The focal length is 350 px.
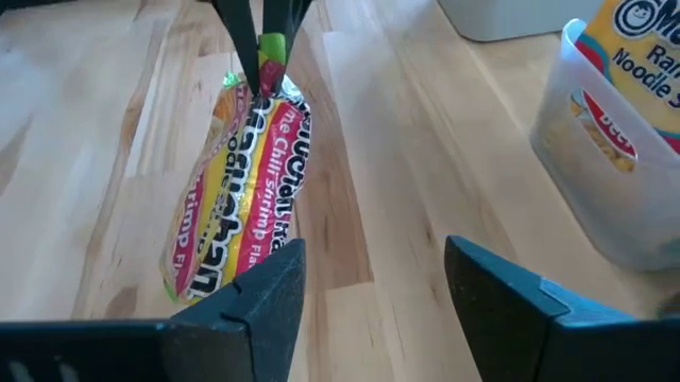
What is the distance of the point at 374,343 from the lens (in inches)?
7.30

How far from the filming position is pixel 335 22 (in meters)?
0.38

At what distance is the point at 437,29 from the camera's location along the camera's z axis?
35.6 centimetres

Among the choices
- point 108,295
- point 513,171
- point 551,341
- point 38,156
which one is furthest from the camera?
point 38,156

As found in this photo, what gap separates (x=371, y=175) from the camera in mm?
252

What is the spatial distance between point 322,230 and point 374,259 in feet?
0.13

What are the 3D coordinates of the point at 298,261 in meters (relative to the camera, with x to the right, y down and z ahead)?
(-0.012, 0.018, 0.089)

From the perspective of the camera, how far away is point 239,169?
13.2cm

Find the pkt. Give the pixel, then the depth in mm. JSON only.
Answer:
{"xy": [236, 196], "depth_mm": 130}

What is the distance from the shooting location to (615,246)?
0.636 ft

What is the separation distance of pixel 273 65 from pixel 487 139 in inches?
7.32

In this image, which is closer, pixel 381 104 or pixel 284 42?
pixel 284 42

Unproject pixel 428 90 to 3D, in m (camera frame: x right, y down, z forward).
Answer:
(0.072, -0.089, 0.301)

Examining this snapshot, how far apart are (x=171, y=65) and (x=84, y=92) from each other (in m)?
0.09

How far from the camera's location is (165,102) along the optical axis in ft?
1.05

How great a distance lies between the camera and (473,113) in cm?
28.1

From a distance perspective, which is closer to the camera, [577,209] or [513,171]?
[577,209]
